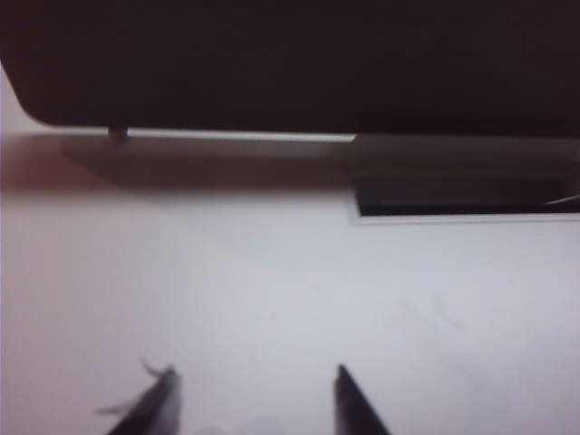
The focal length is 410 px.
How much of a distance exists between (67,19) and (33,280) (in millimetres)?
270

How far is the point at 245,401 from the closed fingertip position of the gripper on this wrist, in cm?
33.4

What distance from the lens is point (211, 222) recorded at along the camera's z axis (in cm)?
51.3

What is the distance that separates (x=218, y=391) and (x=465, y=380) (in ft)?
0.847

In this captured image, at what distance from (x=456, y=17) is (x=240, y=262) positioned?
360 mm

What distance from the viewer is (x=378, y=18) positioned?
0.436 m

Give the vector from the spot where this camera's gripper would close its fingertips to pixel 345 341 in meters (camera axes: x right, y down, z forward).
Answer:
(0.061, 0.095, 0.352)

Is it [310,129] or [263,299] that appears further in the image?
[310,129]

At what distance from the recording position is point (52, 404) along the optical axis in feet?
1.217

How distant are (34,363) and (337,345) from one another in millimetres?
295

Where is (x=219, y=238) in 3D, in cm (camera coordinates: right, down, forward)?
(-9.5, 2.5, 50.0)

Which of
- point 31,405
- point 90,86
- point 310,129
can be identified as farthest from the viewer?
point 310,129

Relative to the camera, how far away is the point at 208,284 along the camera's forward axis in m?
0.463

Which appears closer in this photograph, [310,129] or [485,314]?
[485,314]

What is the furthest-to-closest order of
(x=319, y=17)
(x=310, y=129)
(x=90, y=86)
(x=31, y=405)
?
(x=310, y=129) → (x=90, y=86) → (x=319, y=17) → (x=31, y=405)

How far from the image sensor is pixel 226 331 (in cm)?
43.4

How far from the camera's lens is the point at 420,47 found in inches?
18.58

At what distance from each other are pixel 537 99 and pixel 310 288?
40.2 centimetres

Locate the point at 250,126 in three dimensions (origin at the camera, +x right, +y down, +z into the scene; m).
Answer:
(-0.064, -0.125, 0.556)

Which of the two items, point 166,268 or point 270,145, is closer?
point 166,268

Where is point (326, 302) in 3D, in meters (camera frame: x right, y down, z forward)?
(0.033, 0.096, 0.471)

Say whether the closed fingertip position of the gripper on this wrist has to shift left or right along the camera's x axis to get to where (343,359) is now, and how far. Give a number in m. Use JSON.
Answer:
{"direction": "right", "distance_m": 0.058}

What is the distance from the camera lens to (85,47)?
0.439 m

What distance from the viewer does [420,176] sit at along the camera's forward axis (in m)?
0.616

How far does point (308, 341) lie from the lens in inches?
17.37

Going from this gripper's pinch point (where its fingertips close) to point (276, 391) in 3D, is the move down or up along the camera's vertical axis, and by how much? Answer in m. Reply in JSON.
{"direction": "down", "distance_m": 0.132}

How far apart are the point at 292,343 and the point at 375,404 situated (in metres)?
0.102
